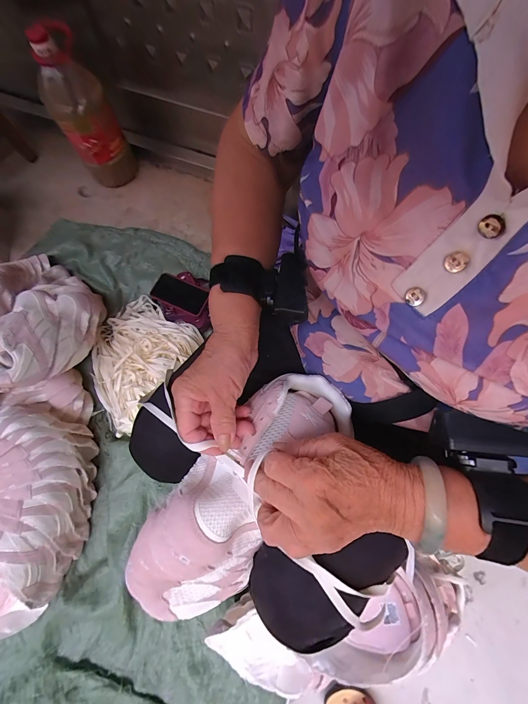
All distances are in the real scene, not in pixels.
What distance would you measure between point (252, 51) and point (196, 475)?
0.884 metres

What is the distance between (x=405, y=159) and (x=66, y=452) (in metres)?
0.742

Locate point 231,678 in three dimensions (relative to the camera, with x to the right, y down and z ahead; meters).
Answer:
(-0.066, 0.662, 0.596)

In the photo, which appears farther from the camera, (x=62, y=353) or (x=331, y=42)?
(x=62, y=353)

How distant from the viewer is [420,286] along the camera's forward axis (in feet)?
0.646

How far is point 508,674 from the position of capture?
23.66 inches

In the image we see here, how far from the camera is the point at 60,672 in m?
0.582

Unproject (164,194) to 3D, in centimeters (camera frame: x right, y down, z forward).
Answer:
(-33.2, -52.3, 97.9)

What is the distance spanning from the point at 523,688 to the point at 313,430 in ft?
2.690

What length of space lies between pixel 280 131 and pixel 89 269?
83.1 cm

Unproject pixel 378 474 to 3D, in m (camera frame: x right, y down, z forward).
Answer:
(0.083, 0.089, 0.214)

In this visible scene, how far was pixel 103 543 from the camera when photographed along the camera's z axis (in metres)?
0.666

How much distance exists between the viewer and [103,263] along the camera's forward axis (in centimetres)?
87.1

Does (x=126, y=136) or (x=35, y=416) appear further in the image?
(x=126, y=136)

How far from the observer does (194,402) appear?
264 millimetres

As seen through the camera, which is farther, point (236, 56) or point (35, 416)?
point (236, 56)

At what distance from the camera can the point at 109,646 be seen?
60.3cm

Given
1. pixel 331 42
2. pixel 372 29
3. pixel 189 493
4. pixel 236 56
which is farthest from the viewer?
pixel 236 56

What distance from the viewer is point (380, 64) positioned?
0.157 meters

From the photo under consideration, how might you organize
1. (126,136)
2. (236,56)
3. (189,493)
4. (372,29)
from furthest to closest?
(126,136) > (236,56) > (189,493) > (372,29)

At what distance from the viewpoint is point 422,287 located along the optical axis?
7.74 inches

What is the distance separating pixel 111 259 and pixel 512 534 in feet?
3.305

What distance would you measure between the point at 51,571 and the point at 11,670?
20.9 centimetres
